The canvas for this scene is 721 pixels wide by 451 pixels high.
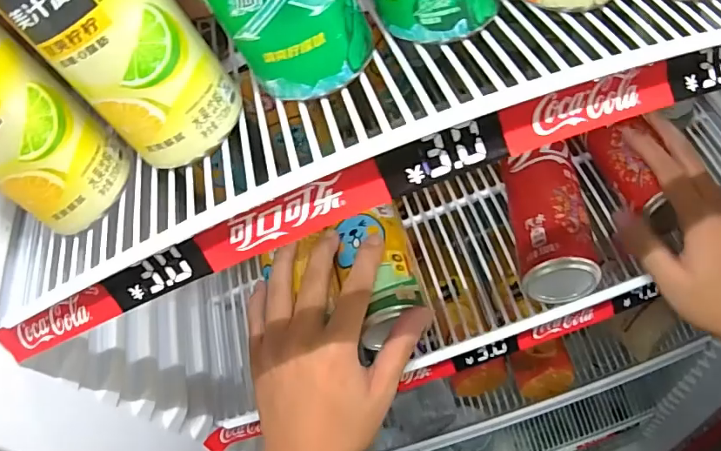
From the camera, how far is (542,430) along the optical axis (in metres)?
0.923

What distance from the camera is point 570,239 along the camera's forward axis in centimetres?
33.1

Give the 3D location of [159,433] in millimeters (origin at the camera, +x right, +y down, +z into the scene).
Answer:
(-137, 139, 325)

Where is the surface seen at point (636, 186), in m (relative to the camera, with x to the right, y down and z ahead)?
(0.196, -0.036, 0.345)

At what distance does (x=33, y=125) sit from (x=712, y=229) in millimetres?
385

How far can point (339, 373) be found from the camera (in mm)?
312

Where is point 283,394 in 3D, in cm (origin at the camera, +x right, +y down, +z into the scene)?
(-4.6, 10.3, 31.4)

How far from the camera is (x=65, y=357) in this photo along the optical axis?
0.870 feet

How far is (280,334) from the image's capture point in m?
0.331

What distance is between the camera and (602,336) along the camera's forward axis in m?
0.568

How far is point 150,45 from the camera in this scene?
190 mm

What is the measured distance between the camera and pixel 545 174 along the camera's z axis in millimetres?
363

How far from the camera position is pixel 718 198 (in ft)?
1.006
